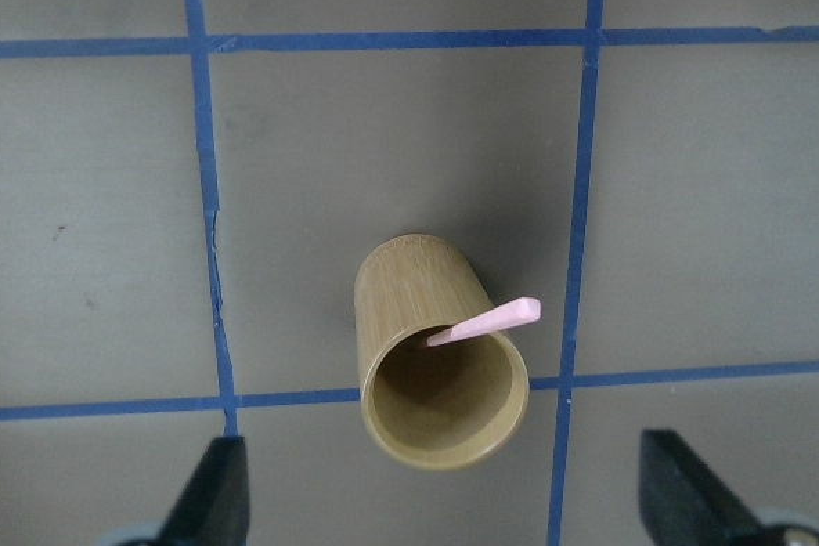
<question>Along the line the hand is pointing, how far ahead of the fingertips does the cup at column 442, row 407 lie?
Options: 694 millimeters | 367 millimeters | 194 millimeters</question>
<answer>194 millimeters</answer>
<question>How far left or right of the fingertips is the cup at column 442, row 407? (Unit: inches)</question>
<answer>Right: 0.6 inches.</answer>
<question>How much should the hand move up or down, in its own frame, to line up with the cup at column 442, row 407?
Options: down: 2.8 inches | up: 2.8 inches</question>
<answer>down: 2.8 inches</answer>
